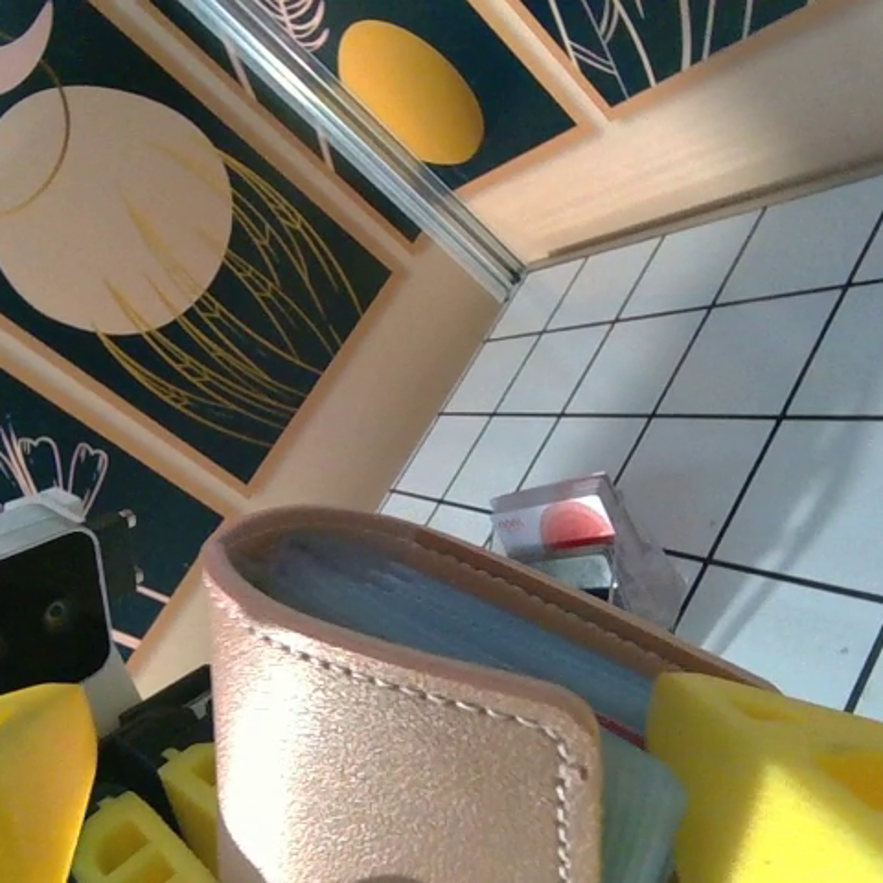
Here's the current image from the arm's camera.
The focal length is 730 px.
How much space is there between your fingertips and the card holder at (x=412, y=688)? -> 0.022 meters
